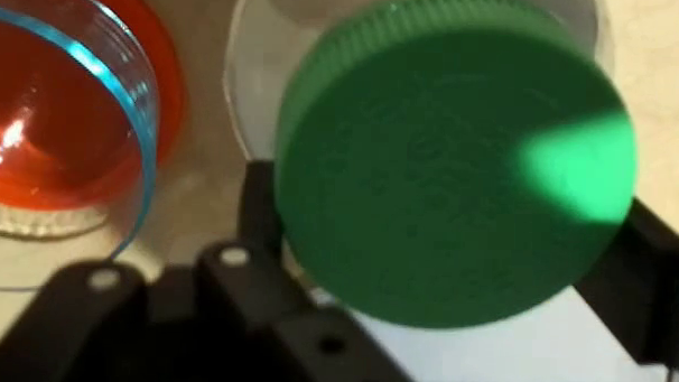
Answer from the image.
Query: I want to know how far the spot at (x=377, y=286) is from the red lid near (x=17, y=160).
Result: ~330 mm
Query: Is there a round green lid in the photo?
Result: Yes, there is a round green lid in the photo.
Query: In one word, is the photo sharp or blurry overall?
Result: Blurry
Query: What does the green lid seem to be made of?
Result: Hard plastic
